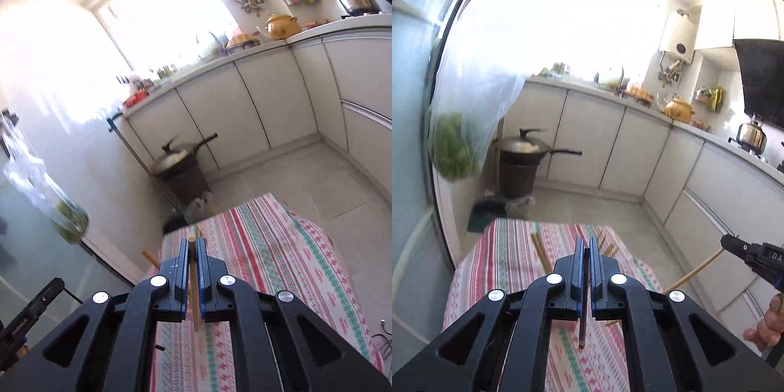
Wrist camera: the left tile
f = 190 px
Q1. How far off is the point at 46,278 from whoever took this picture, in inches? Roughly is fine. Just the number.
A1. 13

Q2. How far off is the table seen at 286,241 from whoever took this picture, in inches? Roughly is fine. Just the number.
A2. 17

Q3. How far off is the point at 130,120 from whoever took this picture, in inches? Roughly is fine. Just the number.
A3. 45

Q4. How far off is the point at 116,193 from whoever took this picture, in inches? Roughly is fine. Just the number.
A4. 34

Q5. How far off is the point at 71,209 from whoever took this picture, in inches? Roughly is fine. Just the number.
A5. 14

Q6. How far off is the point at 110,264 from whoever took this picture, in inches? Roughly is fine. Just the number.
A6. 21

